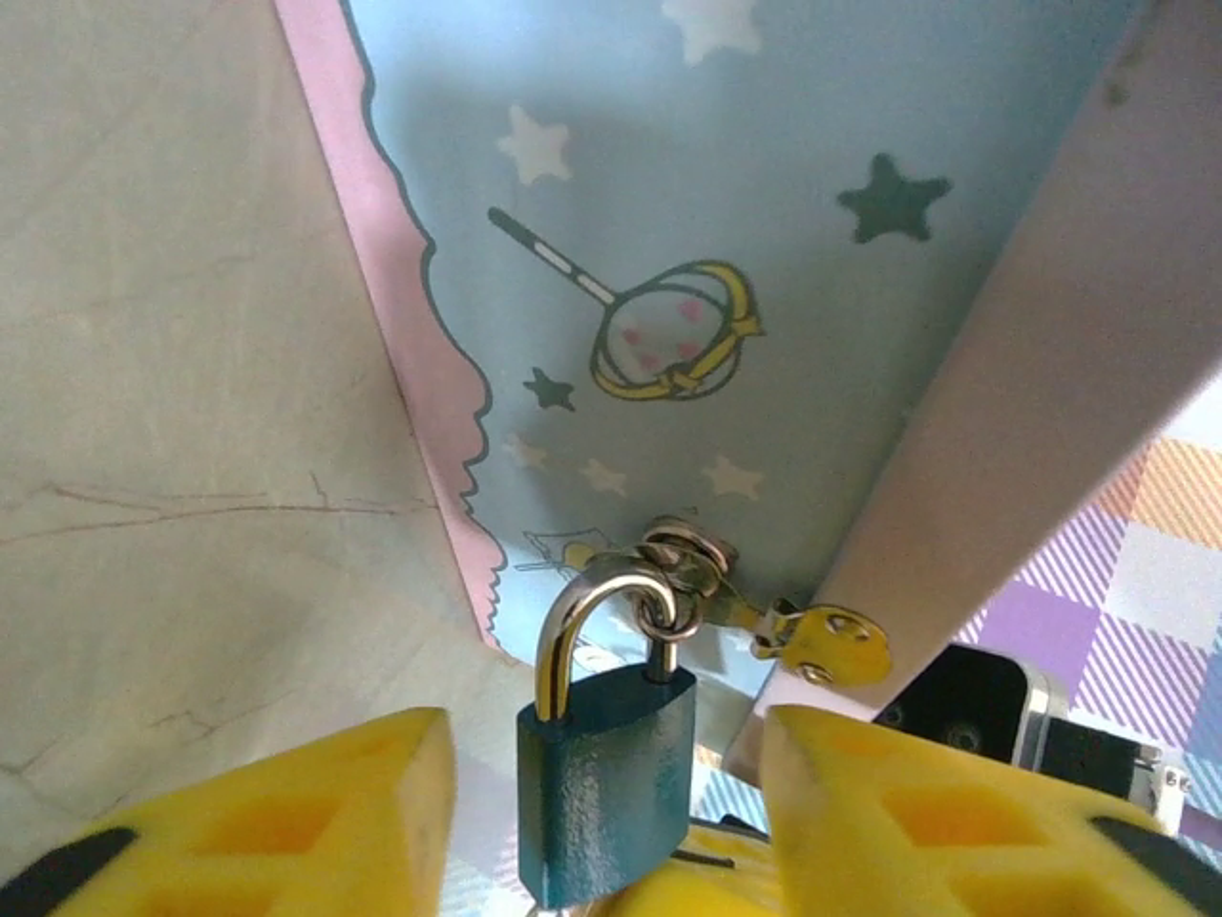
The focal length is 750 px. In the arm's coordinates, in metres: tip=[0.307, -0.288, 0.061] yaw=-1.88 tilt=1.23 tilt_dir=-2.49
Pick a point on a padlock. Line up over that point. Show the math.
Padlock: pixel (608, 774)
Where the gripper would land: (606, 744)
Error right in the picture ~ -0.003 m
Error up in the picture ~ 0.001 m
Picture right, in the arm's axes = (cos(yaw), sin(yaw)) = (cos(-1.88), sin(-1.88)) = (-0.304, -0.953)
Picture up, in the arm's axes = (-sin(yaw), cos(yaw)) = (0.953, -0.304)
Move = error right * picture right + error up * picture up = -0.003 * (-0.304, -0.953) + 0.001 * (0.953, -0.304) = (0.002, 0.003) m
Target = tip + move = (0.307, -0.288) + (0.002, 0.003) = (0.309, -0.285) m
Length of the move = sqrt(0.002**2 + 0.003**2) = 0.004 m
Already lined up (within 0.02 m)? 0.004 < 0.02, so yes
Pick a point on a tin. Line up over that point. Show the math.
Tin: pixel (764, 249)
Where the gripper would land: (606, 744)
Error right in the picture ~ 0.028 m
Error up in the picture ~ 0.056 m
Picture right, in the arm's axes = (cos(yaw), sin(yaw)) = (cos(-1.88), sin(-1.88)) = (-0.304, -0.953)
Picture up, in the arm's axes = (-sin(yaw), cos(yaw)) = (0.953, -0.304)
Move = error right * picture right + error up * picture up = 0.028 * (-0.304, -0.953) + 0.056 * (0.953, -0.304) = (0.045, -0.044) m
Target = tip + move = (0.307, -0.288) + (0.045, -0.044) = (0.352, -0.332) m
Length of the move = sqrt(0.045**2 + (-0.044)**2) = 0.063 m
Already lined up (within 0.02 m)? 0.063 >= 0.02, so no
